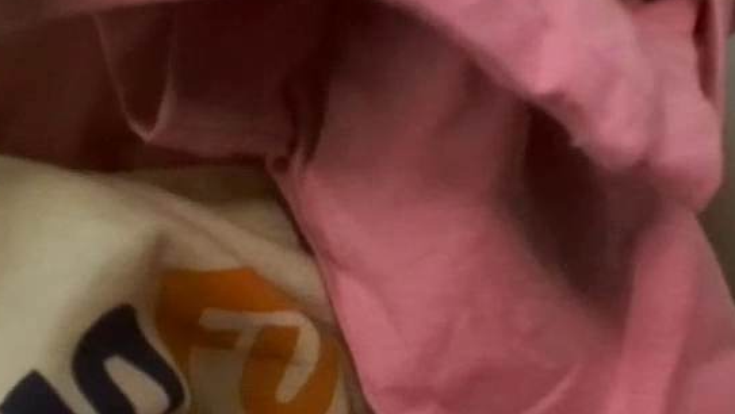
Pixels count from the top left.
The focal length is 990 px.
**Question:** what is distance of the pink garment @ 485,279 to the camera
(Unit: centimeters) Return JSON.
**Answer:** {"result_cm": 18.5}

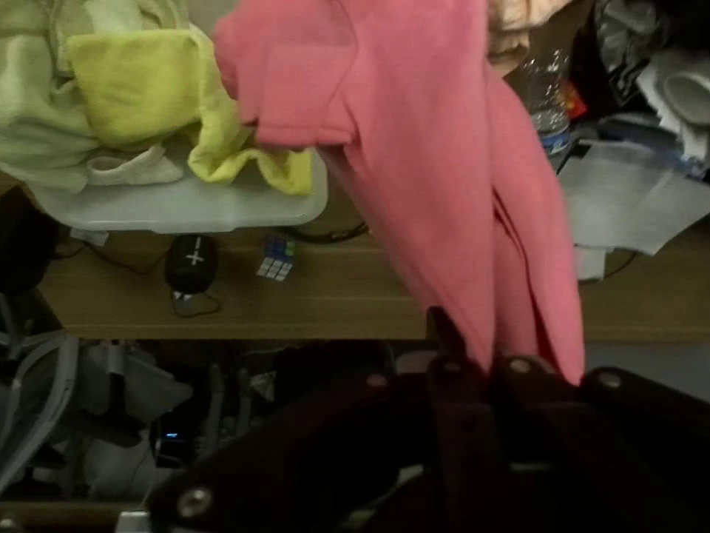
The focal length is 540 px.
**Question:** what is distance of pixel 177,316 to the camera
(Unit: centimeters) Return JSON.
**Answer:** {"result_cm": 124.8}

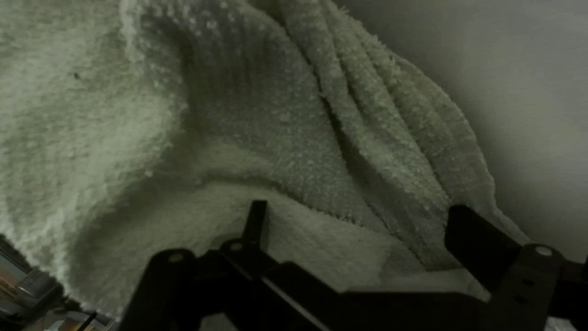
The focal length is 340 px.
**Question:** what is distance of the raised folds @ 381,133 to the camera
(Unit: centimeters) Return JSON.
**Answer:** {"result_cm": 13.5}

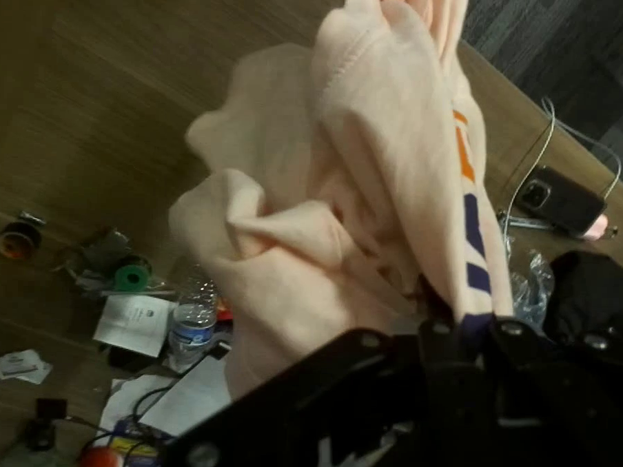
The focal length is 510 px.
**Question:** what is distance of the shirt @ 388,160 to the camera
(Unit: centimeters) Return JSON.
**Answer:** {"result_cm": 14.9}

